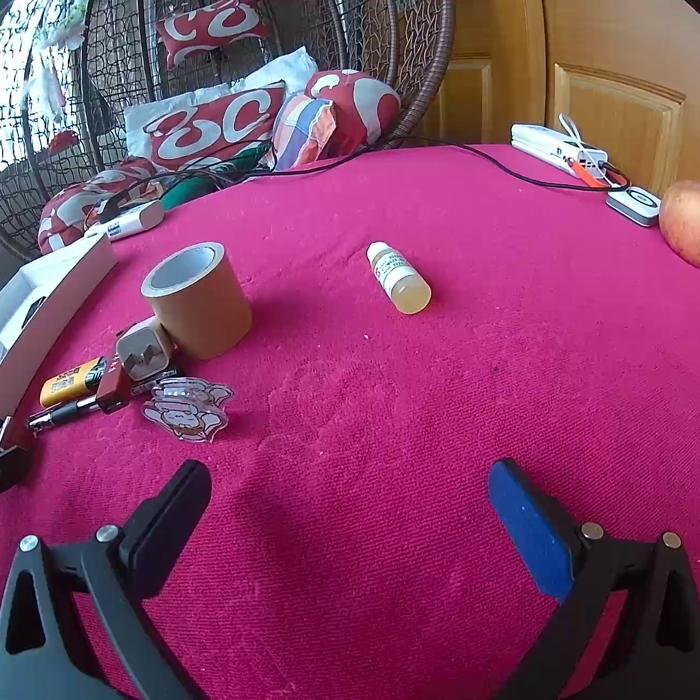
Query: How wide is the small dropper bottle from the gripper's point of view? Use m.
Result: roughly 0.019 meters
